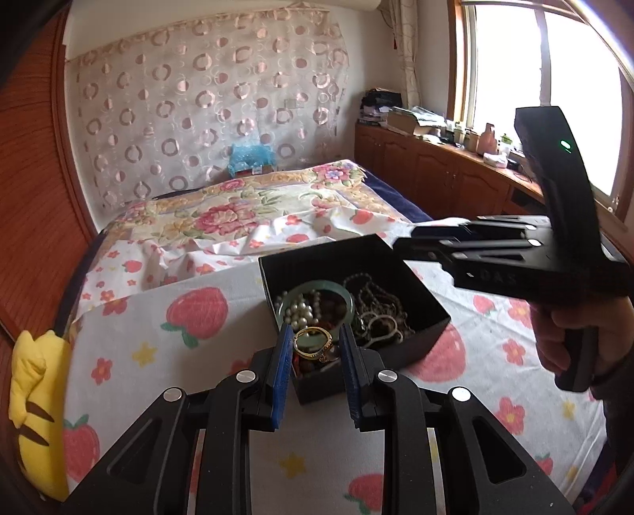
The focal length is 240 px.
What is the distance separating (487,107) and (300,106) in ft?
5.009

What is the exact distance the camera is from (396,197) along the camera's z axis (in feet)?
3.649

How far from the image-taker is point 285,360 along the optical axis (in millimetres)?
91

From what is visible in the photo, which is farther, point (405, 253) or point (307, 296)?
point (307, 296)

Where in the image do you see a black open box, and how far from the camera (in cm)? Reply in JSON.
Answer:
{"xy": [416, 340], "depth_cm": 16.4}

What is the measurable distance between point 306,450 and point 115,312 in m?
0.280

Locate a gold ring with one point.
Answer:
(313, 342)

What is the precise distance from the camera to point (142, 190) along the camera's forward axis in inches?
60.61

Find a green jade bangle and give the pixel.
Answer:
(348, 297)

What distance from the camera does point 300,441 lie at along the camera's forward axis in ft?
0.493

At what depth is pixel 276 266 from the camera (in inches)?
9.10

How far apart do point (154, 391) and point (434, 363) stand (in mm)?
264

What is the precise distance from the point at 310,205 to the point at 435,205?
0.943 m

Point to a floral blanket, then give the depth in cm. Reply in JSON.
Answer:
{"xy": [237, 206], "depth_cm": 105.8}

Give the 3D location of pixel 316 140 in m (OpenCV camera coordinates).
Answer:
(-0.005, -1.117, 1.897)

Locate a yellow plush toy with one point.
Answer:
(35, 396)

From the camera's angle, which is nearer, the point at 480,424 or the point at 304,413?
the point at 480,424

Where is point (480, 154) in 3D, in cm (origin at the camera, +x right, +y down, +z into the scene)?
(107.9, -76.1, 121.0)

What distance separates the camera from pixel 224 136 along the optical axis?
1.628 metres

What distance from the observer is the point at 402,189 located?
172.5 centimetres

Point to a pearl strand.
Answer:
(301, 309)

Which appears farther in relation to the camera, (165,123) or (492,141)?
(165,123)

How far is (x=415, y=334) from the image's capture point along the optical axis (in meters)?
0.158
